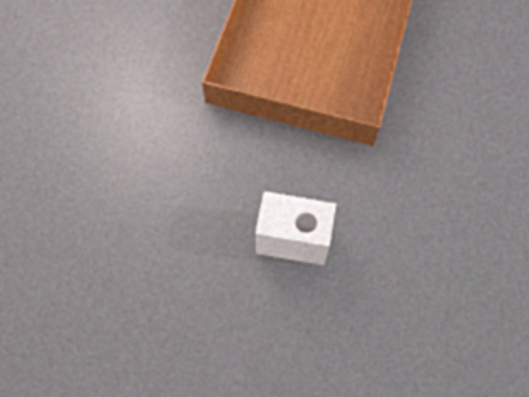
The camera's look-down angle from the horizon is 64 degrees.
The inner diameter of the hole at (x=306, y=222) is 23 millimeters.
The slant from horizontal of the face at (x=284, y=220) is 1 degree.
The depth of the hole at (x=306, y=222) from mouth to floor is 40 millimeters.
